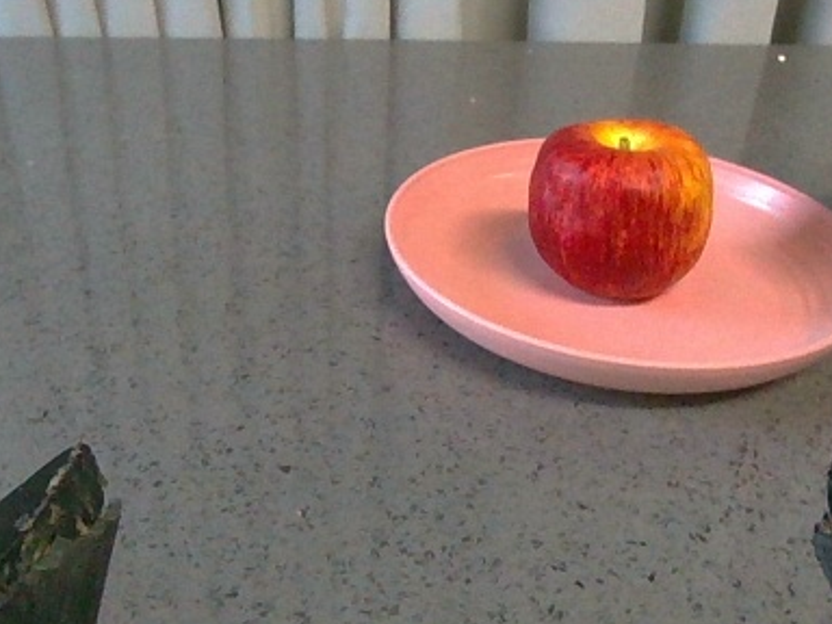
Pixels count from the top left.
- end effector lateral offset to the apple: 81 mm right.
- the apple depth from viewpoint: 311 mm.
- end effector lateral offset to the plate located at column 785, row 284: 161 mm right.
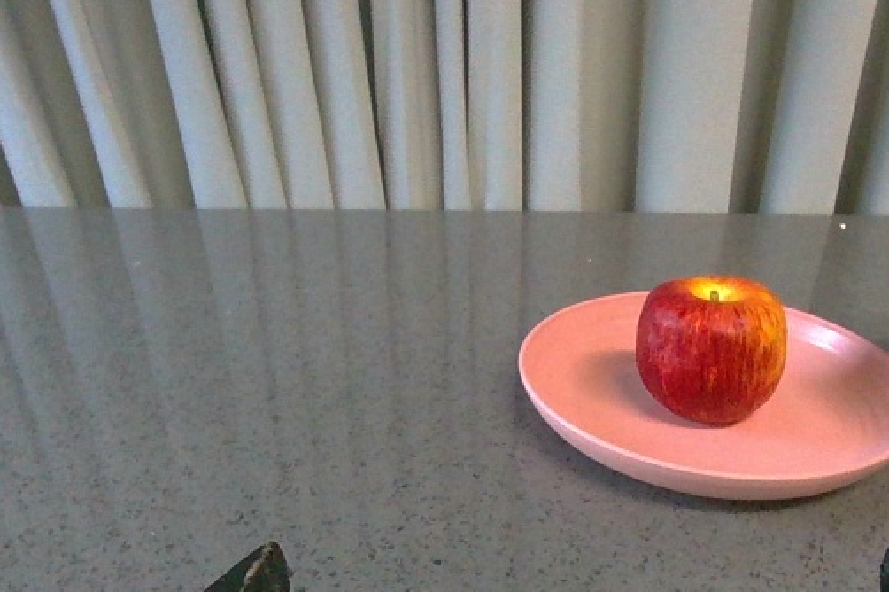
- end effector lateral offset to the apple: 81 mm right.
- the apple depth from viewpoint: 311 mm.
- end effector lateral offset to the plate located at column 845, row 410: 162 mm right.
